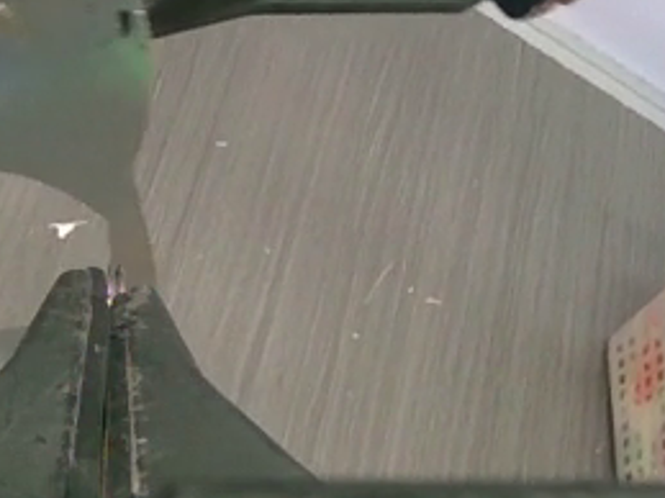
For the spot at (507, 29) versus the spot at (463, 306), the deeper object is the spot at (507, 29).
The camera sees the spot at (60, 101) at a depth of 17.4 cm.
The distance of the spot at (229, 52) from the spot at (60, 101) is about 52.9 cm.
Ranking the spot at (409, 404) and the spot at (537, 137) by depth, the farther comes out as the spot at (537, 137).
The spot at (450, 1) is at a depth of 21.2 cm.
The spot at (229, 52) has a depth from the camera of 69.3 cm.
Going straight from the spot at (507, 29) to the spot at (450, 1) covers 65.4 cm.
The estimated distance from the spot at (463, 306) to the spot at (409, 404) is 8.2 cm.
